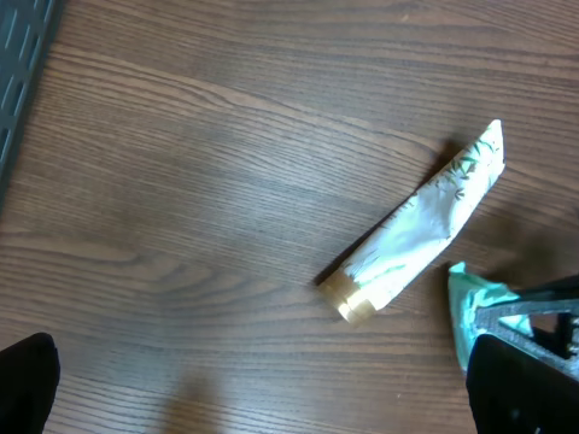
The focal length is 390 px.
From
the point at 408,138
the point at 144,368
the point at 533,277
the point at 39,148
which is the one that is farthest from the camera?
the point at 533,277

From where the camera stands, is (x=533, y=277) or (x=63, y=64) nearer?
(x=63, y=64)

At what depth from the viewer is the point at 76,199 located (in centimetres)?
32.6

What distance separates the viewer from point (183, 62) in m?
0.338

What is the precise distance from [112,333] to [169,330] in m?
0.050

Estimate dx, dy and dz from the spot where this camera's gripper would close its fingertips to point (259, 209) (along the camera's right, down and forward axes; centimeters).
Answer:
(-1.9, -4.1, 26.0)

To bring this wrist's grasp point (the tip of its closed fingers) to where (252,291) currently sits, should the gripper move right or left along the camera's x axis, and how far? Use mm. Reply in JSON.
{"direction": "left", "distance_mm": 25}

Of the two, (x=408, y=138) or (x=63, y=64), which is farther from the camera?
(x=408, y=138)

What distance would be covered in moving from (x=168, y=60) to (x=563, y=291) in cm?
36.8

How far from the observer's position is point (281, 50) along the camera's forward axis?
13.88 inches

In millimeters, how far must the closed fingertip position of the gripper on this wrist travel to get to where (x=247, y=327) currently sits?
272

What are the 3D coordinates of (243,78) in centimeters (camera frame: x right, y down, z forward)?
(-4.2, -12.3, 34.7)

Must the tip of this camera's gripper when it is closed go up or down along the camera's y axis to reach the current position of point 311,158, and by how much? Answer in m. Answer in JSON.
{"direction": "up", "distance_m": 0.087}

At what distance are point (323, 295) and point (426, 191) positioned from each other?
5.28 inches

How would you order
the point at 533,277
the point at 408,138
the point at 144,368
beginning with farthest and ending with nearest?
1. the point at 533,277
2. the point at 408,138
3. the point at 144,368

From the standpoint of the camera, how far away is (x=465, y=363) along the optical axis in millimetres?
92

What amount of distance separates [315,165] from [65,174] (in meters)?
0.220

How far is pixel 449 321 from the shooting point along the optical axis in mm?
391

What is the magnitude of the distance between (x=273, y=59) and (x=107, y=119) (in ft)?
0.510

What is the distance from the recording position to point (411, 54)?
0.375 metres

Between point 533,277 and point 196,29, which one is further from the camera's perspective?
point 533,277

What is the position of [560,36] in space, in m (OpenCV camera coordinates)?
(0.262, -0.175, 0.401)

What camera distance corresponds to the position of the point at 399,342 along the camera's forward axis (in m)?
0.383

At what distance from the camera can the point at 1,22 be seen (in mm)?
232

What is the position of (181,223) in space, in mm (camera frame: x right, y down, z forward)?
(-97, 6, 343)

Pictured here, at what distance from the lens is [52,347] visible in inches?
3.48

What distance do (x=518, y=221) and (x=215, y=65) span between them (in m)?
0.325
